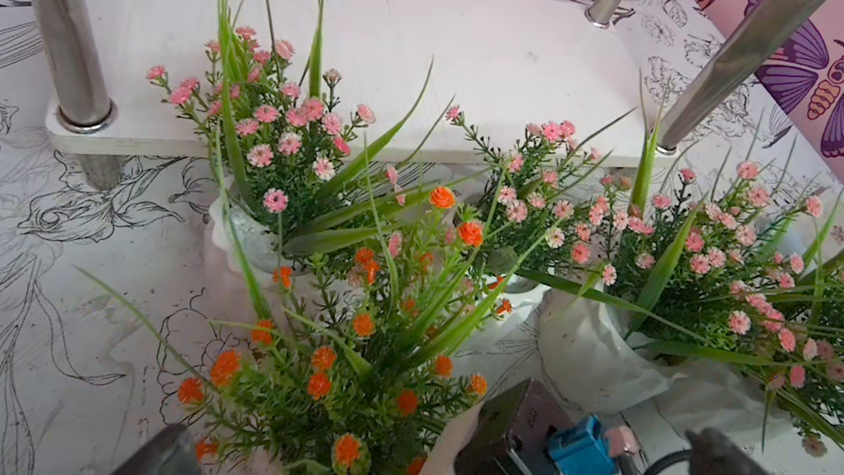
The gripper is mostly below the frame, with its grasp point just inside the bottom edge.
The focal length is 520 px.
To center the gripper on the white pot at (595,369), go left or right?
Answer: Right.
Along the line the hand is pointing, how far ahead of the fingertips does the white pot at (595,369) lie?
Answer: 0.192 m.
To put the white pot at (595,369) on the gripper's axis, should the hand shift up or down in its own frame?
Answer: Down.
